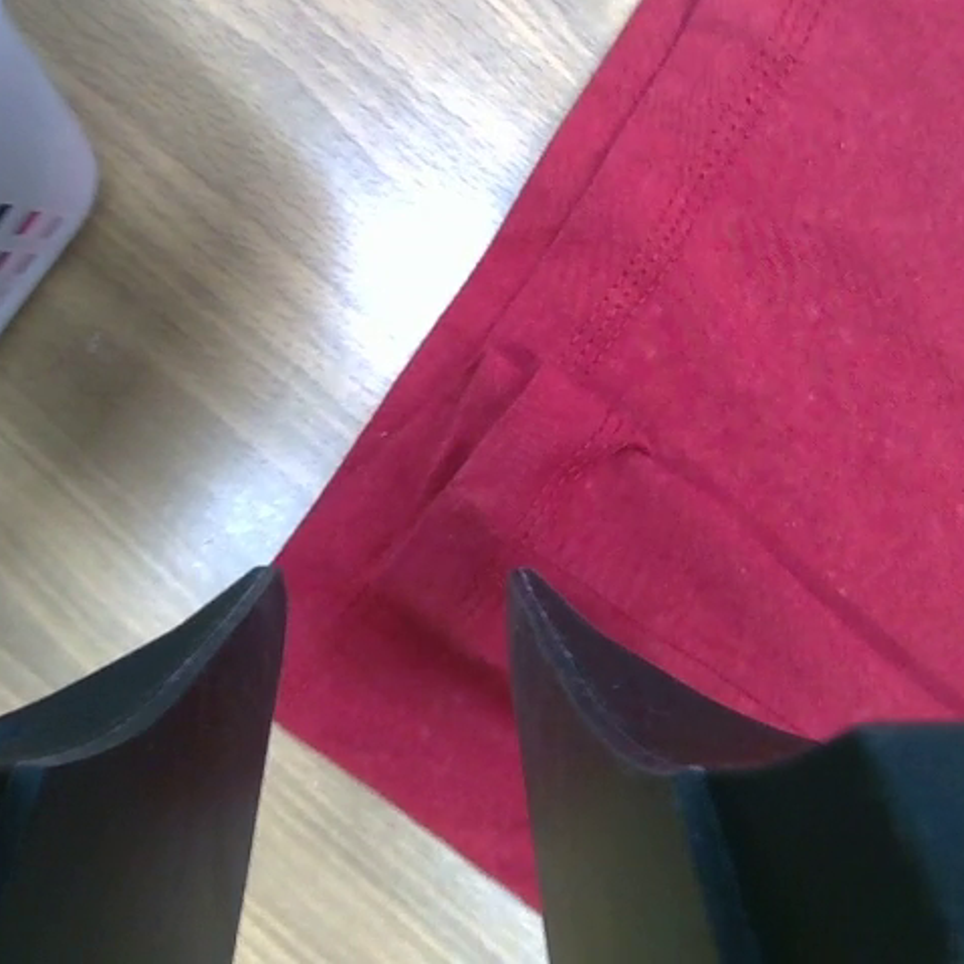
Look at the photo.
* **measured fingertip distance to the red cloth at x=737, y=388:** 9cm.
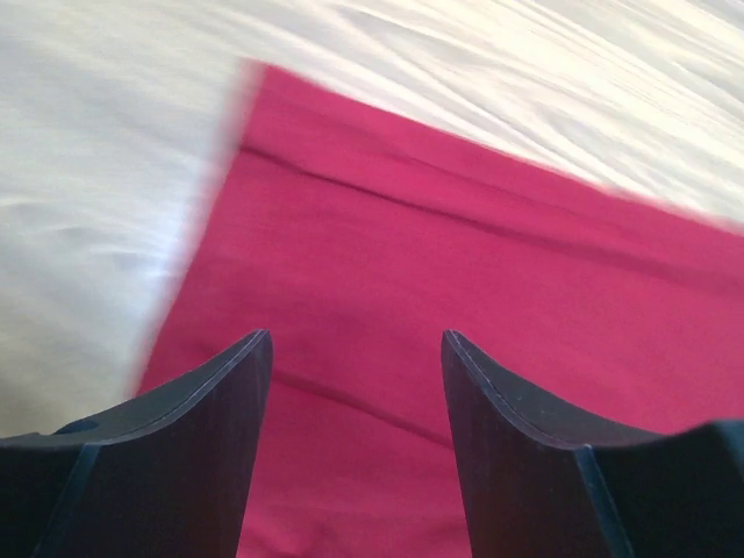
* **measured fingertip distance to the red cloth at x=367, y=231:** 9cm.
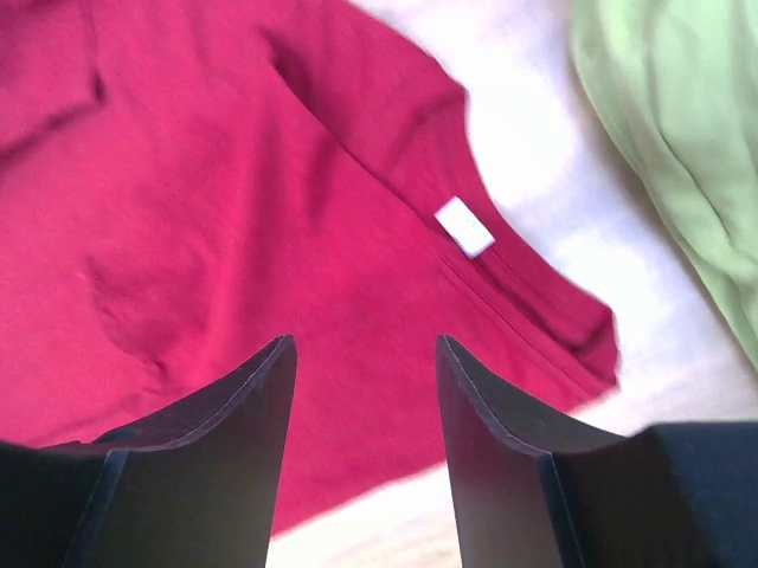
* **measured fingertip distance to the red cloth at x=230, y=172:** 17cm.
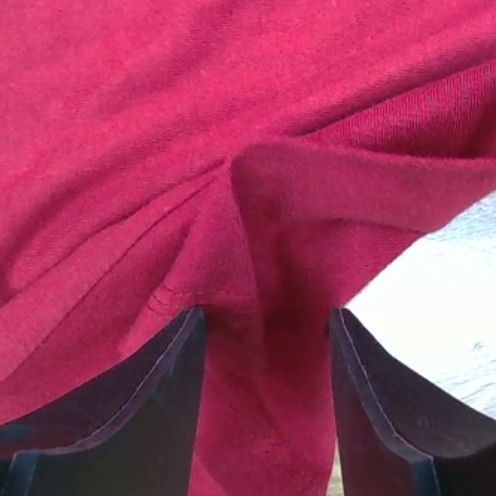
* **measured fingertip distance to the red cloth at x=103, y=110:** 8cm.
